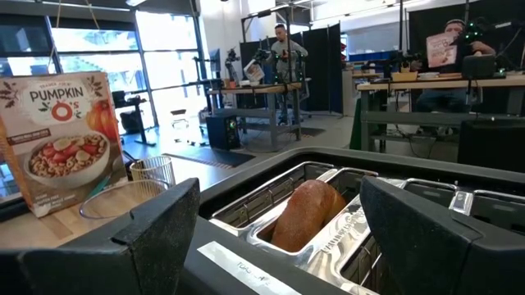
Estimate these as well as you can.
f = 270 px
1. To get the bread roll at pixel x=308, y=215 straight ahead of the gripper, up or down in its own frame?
Down.
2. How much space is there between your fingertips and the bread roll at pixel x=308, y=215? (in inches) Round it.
3 in.
